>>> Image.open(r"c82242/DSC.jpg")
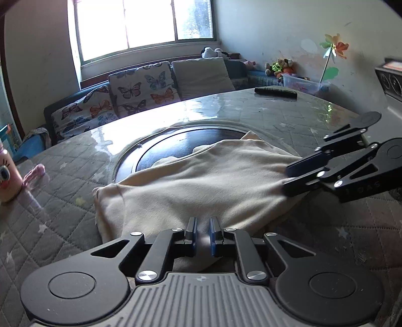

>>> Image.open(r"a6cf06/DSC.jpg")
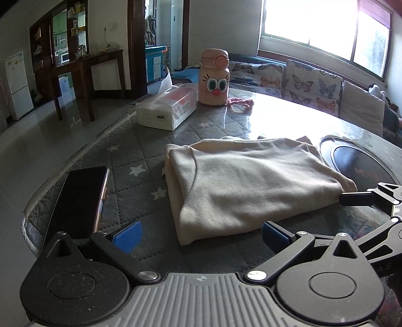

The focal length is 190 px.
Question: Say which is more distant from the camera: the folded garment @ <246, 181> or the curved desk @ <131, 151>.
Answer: The curved desk.

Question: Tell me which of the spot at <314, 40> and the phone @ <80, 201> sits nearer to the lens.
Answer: The phone @ <80, 201>.

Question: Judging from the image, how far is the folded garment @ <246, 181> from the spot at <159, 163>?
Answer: 137 millimeters.

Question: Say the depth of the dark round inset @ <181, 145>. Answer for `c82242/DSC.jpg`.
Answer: 339 millimeters.

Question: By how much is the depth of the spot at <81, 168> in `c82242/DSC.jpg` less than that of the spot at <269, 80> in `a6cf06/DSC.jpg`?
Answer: 1233 millimeters.

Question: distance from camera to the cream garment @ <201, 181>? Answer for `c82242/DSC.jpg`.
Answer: 219 millimeters.

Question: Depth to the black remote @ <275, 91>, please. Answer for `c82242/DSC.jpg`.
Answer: 609 millimeters.

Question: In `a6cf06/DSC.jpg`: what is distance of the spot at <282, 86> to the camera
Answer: 1559 millimeters.

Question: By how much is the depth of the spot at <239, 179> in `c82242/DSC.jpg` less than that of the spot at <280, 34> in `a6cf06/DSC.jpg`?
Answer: 1673 millimeters.

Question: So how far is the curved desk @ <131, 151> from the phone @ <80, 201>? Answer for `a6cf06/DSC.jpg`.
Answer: 132 millimeters.

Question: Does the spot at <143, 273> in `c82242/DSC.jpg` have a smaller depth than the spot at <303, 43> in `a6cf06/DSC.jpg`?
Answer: Yes.

